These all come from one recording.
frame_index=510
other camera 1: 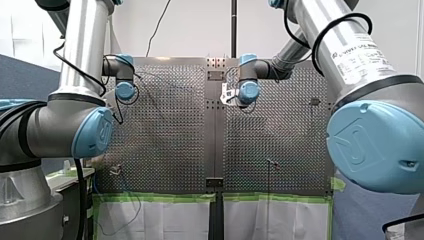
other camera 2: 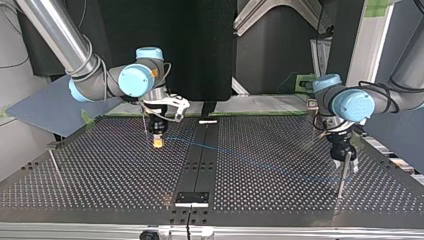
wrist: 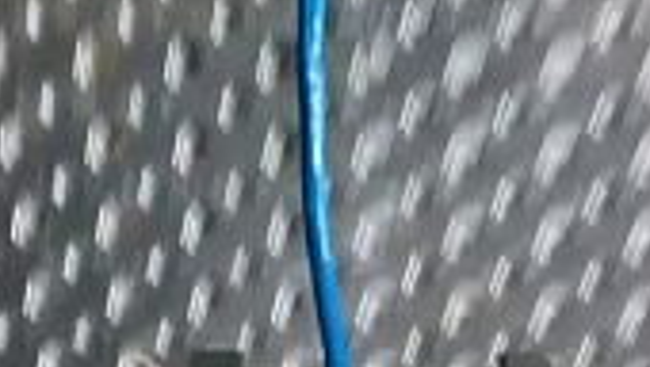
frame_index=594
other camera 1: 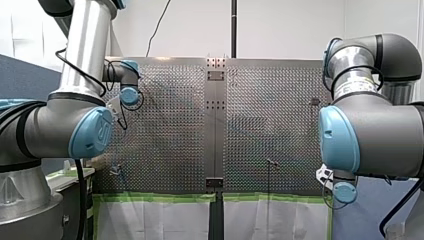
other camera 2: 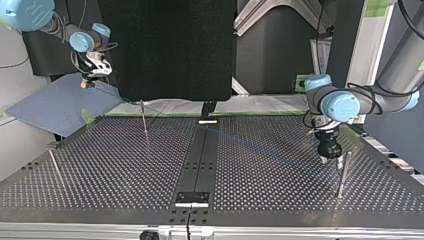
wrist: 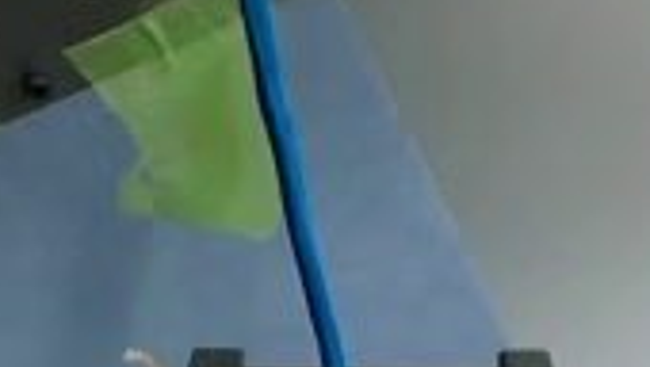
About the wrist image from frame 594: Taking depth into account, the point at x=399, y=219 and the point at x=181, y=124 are 0.20 m apart.
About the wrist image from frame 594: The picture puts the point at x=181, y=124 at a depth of 0.42 m.
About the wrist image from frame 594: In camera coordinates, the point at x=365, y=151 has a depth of 0.58 m.
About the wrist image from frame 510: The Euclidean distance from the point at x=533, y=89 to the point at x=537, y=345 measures 0.06 m.
